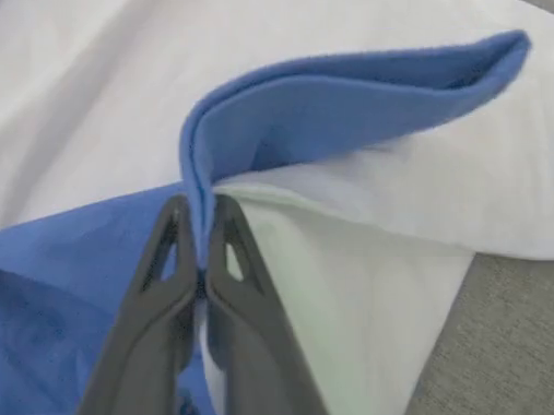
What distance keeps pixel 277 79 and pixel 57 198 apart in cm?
10.6

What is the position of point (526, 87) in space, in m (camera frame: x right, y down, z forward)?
(0.114, -0.056, 0.260)

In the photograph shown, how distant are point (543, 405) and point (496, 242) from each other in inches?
2.25

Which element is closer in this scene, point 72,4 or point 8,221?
point 8,221

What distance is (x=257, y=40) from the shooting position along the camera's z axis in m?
0.236

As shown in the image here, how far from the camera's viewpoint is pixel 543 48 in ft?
0.899

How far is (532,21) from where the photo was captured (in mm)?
283

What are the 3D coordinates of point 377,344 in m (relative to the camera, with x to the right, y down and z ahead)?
(0.033, 0.045, 0.194)

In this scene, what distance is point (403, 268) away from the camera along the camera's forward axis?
0.683 ft

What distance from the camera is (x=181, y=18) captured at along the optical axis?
0.230 meters

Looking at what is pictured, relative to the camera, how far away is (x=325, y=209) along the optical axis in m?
0.191

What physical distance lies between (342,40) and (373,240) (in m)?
0.099

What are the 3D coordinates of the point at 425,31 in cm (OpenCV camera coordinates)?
(7.3, -8.7, 26.9)

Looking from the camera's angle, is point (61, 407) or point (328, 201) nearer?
point (61, 407)

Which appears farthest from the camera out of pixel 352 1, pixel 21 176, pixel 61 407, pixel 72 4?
pixel 352 1

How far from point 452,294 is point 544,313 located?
0.119 feet

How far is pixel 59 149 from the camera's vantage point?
7.45 inches

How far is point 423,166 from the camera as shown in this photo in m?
0.222

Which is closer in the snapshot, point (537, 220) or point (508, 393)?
point (508, 393)

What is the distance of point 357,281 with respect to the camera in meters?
0.198

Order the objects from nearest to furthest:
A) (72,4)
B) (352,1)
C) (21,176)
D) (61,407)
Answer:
(61,407) → (21,176) → (72,4) → (352,1)

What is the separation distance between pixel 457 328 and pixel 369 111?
0.106m

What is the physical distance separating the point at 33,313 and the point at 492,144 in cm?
19.2
